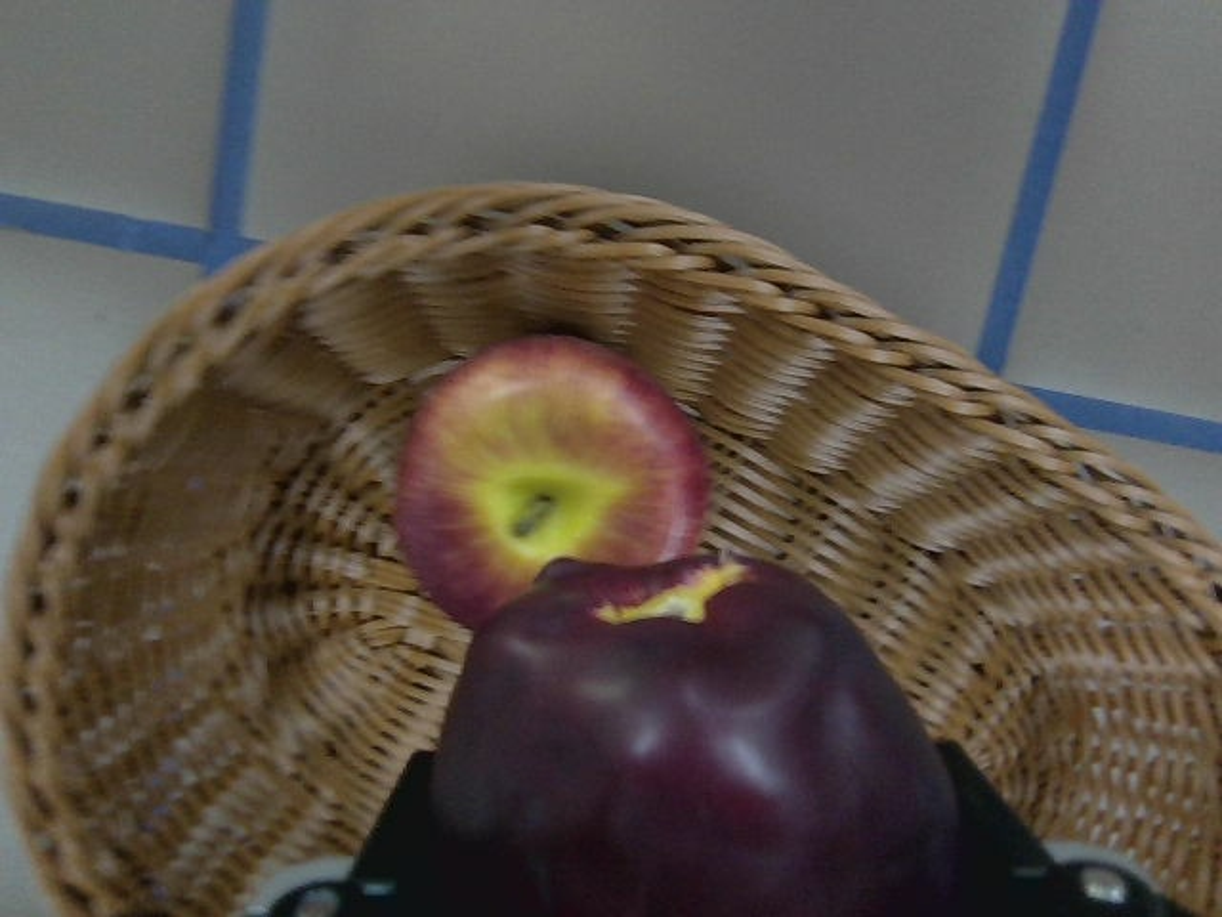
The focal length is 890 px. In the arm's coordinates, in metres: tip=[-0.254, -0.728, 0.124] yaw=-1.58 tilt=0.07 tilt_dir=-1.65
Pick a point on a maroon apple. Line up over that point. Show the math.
Maroon apple: pixel (699, 765)
Spot straight below the gripper: (680, 778)
Offset right in the picture ~ -0.001 m
Offset up in the picture ~ 0.016 m
Picture right, in the arm's axes = (cos(yaw), sin(yaw)) = (cos(-1.58), sin(-1.58)) = (-0.009, -1.000)
Picture up, in the arm's axes = (-sin(yaw), cos(yaw)) = (1.000, -0.009)
Move = offset right * picture right + offset up * picture up = -0.001 * (-0.009, -1.000) + 0.016 * (1.000, -0.009) = (0.016, 0.001) m
New position = tip + move = (-0.254, -0.728) + (0.016, 0.001) = (-0.238, -0.727) m
Distance to move = sqrt(0.016**2 + 0.001**2) = 0.016 m
Lined up already (within 0.02 m)? 0.016 < 0.02, so yes
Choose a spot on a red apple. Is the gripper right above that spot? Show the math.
Red apple: pixel (548, 478)
Spot straight below the gripper: (680, 778)
Offset right in the picture ~ -0.022 m
Offset up in the picture ~ 0.050 m
Picture right, in the arm's axes = (cos(yaw), sin(yaw)) = (cos(-1.58), sin(-1.58)) = (-0.009, -1.000)
Picture up, in the arm's axes = (-sin(yaw), cos(yaw)) = (1.000, -0.009)
Move = offset right * picture right + offset up * picture up = -0.022 * (-0.009, -1.000) + 0.050 * (1.000, -0.009) = (0.050, 0.022) m
New position = tip + move = (-0.254, -0.728) + (0.050, 0.022) = (-0.204, -0.706) m
Distance to move = sqrt(0.050**2 + 0.022**2) = 0.055 m
Lined up (within 0.02 m)? 0.055 >= 0.02, so no
